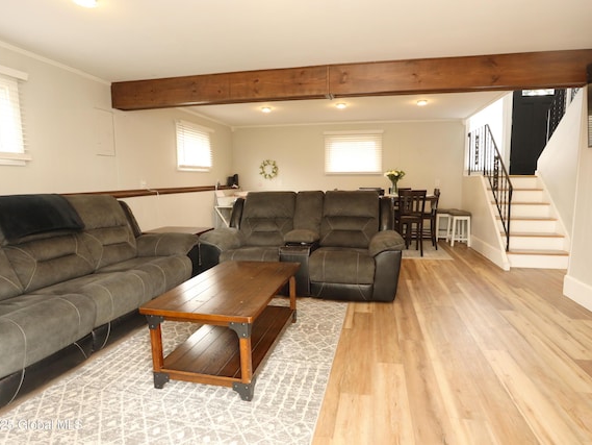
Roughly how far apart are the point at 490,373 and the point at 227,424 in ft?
4.76

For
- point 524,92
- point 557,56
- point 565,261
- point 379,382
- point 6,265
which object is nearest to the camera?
point 379,382

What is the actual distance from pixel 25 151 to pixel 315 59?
2619 mm

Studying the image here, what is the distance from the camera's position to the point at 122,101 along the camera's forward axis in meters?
3.70

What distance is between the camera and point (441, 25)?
2.38 m

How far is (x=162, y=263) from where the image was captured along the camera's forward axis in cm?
272

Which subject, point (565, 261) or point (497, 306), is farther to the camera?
point (565, 261)

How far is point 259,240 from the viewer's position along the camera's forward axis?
3.68 meters

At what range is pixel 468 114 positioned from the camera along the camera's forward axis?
17.9ft

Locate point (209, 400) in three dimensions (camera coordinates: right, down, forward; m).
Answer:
(-0.43, 0.90, 1.69)

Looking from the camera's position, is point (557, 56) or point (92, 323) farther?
point (557, 56)

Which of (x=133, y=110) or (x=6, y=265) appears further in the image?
(x=133, y=110)

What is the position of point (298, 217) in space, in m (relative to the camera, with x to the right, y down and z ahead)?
(0.03, -0.06, 3.73)

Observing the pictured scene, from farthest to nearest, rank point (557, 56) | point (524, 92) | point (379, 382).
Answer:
1. point (524, 92)
2. point (557, 56)
3. point (379, 382)

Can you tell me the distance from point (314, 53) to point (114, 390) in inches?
113

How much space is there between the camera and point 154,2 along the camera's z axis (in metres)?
2.13

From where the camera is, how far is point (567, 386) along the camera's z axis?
1.71 meters

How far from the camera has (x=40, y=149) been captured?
117 inches

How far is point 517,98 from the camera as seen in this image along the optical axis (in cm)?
567

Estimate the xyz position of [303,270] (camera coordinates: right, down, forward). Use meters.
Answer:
(0.07, 0.44, 3.05)

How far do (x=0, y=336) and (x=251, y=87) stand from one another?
2.80 meters

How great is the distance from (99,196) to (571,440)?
359 centimetres

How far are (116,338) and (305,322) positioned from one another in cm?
132
